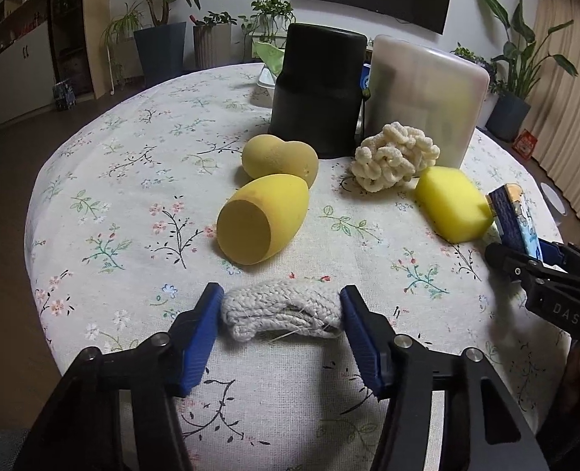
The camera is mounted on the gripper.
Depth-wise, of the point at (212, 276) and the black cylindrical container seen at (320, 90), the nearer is the point at (212, 276).
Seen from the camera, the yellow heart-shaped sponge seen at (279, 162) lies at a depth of 6 in.
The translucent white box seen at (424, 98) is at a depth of 6 in.
